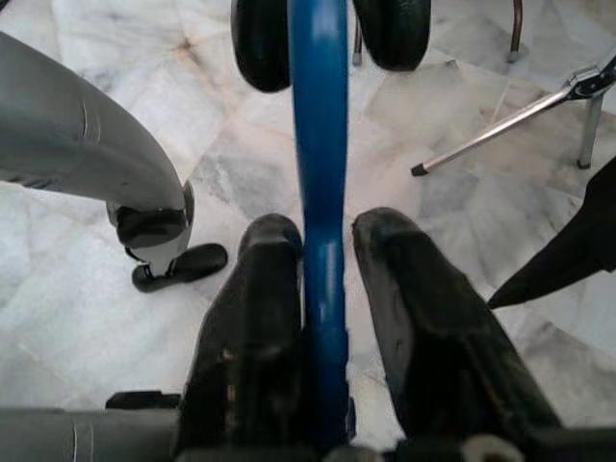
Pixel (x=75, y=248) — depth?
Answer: 82.1 centimeters
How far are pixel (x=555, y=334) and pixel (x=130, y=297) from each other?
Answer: 91.6 centimeters
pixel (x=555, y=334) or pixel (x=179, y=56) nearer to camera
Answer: pixel (x=555, y=334)
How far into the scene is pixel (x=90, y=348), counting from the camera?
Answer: 75.6 centimeters
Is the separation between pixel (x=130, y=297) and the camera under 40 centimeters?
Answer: no
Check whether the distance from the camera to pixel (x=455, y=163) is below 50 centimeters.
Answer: no
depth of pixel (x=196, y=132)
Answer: 94.5 centimeters
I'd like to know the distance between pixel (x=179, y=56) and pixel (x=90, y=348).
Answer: 73.0 centimeters
